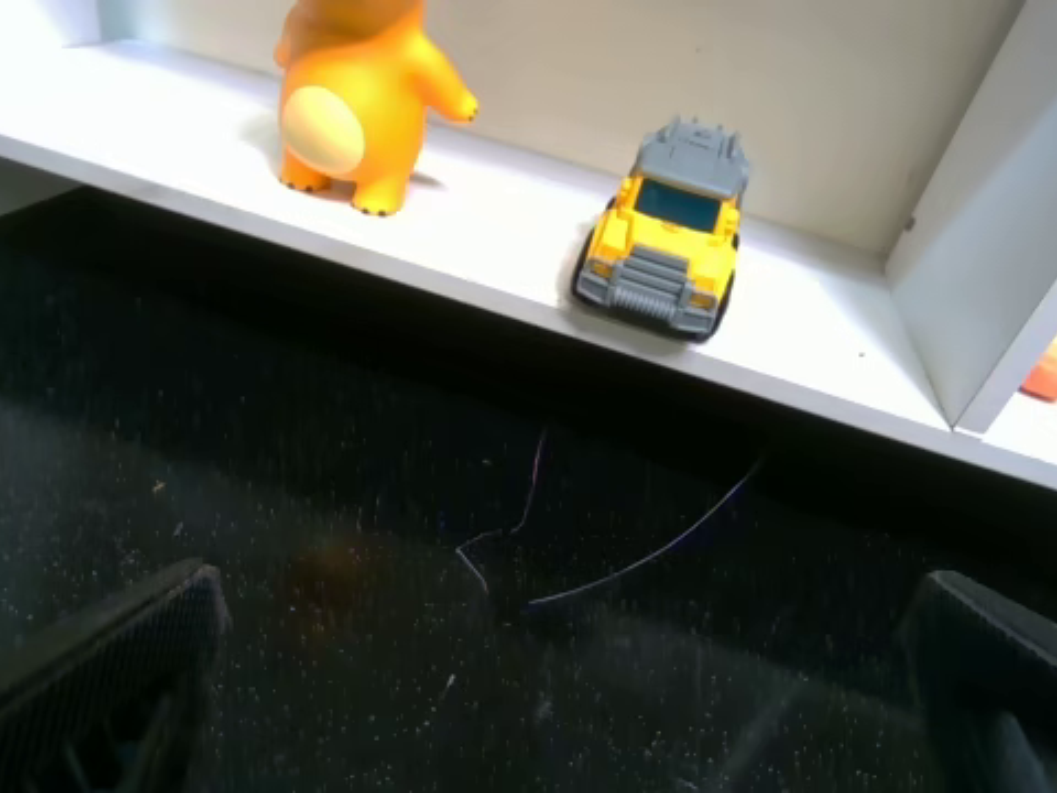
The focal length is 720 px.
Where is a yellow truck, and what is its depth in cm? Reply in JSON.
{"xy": [657, 263], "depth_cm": 26.6}
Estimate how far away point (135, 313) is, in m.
0.396
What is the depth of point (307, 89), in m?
0.305
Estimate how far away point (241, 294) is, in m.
0.434
